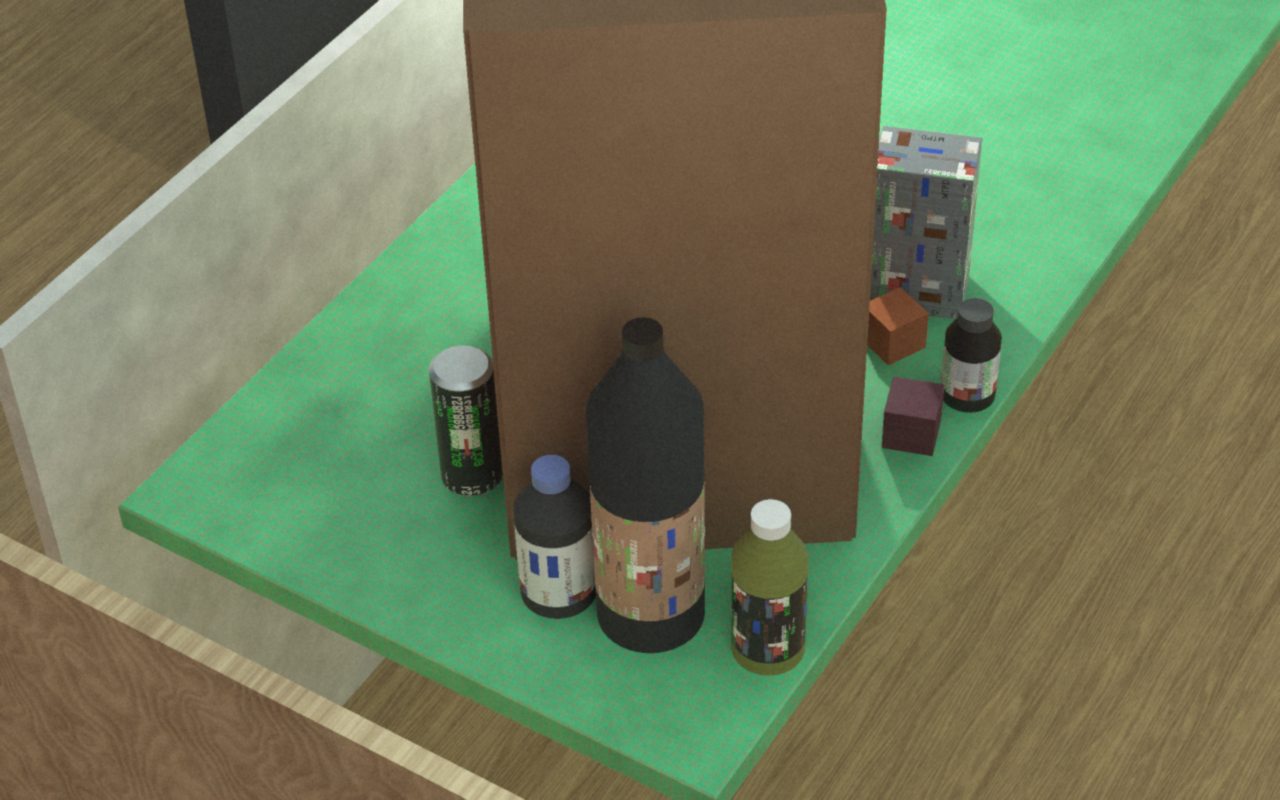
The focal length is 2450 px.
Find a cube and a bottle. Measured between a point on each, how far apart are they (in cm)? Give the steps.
Cube: at (896, 326), depth ~ 215.9 cm
Bottle: at (647, 496), depth ~ 182.6 cm
Gap in the image plane ~ 26.0 cm
Depth gap = 215.9 - 182.6 = 33.3 cm
Total distance = sqrt(gap in the image plane**2 + depth gap**2) = sqrt(26.0**2 + 33.3**2) = 42.2 cm
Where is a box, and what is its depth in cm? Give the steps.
Position in the image: (925, 216)
Edge pixels: (915, 300), (931, 132)
Apparent size = sqrt((931 - 915)**2 + (300 - 132)**2) = 169 px
True size ~ 15.8 cm
Depth = focal length * true size / apparent size = 2450 * 15.8 / 169 = 229.1 cm
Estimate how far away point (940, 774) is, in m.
2.676
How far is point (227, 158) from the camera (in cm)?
217.9
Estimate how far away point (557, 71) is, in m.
1.679
